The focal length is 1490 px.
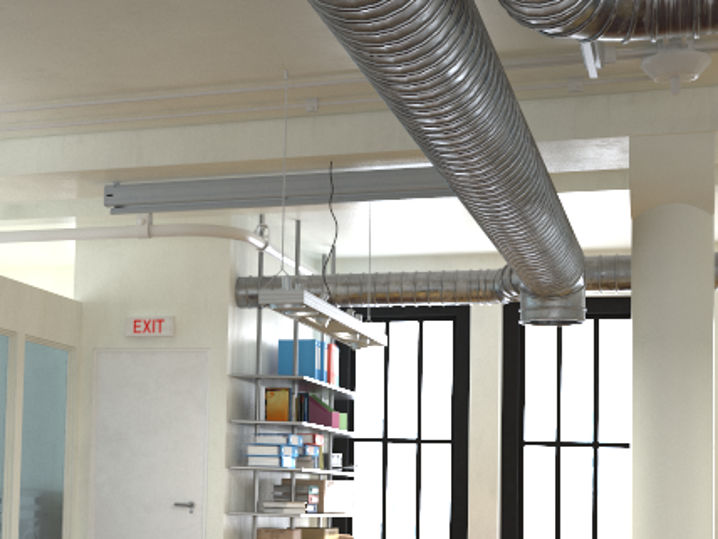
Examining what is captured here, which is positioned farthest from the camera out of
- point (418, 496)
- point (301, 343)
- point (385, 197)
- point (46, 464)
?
point (418, 496)

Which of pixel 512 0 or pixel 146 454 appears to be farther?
pixel 146 454

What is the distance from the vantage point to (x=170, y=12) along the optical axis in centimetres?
891

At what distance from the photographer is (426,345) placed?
24247 millimetres

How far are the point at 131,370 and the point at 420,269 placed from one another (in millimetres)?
4524

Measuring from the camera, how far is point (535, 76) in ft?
34.7

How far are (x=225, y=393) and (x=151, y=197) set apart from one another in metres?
3.10

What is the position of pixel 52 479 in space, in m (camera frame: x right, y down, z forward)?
(-2.92, 2.05, 14.37)

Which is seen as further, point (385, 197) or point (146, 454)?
point (146, 454)

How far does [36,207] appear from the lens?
14.7 m

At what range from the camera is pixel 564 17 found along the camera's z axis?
228 inches

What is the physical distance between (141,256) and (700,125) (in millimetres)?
5961

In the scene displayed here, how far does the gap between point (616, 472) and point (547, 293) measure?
39.5 ft

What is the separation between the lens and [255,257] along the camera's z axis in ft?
51.7

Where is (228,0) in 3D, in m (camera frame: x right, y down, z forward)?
(-0.74, -1.54, 8.74)

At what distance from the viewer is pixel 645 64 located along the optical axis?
9.90 meters

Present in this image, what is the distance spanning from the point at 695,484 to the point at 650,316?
1.17m

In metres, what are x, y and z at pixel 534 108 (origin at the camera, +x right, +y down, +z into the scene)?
(1.15, -1.11, 11.16)

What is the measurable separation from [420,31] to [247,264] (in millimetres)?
9753

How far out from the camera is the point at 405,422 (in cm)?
2400

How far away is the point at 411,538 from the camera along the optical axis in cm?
2377

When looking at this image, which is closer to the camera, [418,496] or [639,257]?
[639,257]

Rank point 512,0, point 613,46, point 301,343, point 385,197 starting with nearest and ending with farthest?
point 512,0
point 613,46
point 385,197
point 301,343
